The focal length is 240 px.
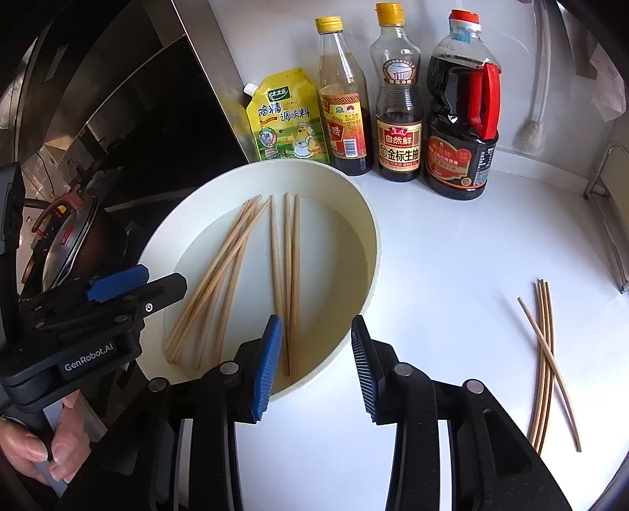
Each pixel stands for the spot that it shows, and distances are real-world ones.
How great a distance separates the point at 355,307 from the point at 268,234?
14.1cm

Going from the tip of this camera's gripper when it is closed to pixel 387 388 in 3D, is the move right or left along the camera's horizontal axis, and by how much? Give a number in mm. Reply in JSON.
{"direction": "right", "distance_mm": 23}

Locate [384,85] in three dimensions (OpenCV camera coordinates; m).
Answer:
(0.081, -0.214, 0.216)

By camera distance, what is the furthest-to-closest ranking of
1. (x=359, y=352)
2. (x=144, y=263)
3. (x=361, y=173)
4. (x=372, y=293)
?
(x=361, y=173) → (x=144, y=263) → (x=372, y=293) → (x=359, y=352)

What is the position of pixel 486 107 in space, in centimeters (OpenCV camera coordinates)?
(18.3, -17.2, 16.6)

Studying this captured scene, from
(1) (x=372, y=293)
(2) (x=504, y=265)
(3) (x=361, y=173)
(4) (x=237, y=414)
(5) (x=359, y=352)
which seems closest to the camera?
(4) (x=237, y=414)

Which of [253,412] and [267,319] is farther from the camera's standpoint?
[267,319]

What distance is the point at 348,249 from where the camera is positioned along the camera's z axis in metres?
0.256

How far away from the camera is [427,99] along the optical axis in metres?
0.229

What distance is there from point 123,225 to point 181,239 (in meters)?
0.140

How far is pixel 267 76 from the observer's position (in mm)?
287

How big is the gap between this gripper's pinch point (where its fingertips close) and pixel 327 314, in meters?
0.096

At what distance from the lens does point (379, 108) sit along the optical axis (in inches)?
9.91

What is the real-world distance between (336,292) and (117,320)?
18.9 cm

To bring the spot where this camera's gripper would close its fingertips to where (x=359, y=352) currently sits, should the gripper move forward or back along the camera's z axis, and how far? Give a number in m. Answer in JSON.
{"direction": "back", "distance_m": 0.033}

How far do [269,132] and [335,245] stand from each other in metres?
0.236

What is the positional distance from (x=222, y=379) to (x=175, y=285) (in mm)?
96

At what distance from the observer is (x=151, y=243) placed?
265 millimetres

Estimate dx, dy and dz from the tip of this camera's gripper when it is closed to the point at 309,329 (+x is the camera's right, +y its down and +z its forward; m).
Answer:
(-0.007, 0.022, 0.090)

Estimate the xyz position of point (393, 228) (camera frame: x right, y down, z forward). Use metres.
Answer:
(0.097, -0.047, 0.287)

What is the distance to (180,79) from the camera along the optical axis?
227 millimetres

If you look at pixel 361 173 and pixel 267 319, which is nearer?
pixel 267 319

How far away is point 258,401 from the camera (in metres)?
0.068

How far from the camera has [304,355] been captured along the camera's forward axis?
20.7 centimetres

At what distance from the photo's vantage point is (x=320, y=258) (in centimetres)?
25.8

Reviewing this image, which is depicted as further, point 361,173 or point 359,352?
point 361,173

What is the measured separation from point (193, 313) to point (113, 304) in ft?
0.553
